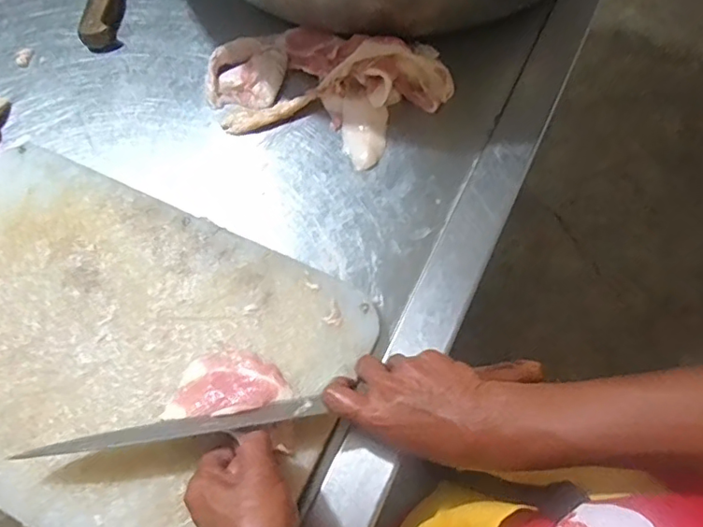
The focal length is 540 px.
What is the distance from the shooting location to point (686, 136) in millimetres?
1515

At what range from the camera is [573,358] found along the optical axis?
121.8 cm

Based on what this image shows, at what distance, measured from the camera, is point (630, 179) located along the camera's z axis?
147.7 centimetres

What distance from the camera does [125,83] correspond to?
2.130 ft

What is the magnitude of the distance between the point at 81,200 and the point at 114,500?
0.297m

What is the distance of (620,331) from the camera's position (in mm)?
1327

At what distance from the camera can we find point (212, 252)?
0.530 metres

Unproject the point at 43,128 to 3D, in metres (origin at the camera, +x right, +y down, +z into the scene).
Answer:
(-0.353, -0.155, 0.618)

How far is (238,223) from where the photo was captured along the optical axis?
0.578 meters

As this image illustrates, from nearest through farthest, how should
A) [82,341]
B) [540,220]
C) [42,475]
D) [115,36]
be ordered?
[42,475] → [82,341] → [115,36] → [540,220]

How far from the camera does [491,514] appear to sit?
0.405 m

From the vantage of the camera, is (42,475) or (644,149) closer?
(42,475)

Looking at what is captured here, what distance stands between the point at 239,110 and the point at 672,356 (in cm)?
116.1

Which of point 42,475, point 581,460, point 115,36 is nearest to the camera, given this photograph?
point 581,460

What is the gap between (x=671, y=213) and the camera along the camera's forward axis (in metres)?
1.425

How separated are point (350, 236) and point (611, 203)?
113.7 centimetres

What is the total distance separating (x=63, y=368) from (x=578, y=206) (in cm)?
131.0

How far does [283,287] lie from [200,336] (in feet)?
0.291

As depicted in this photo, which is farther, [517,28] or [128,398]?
[517,28]

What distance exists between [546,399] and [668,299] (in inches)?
45.49

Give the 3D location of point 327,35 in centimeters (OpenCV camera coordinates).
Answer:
(-2.8, -27.0, 64.0)

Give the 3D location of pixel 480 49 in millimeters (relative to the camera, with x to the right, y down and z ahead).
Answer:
(153, -255, 643)

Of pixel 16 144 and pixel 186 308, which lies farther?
pixel 16 144
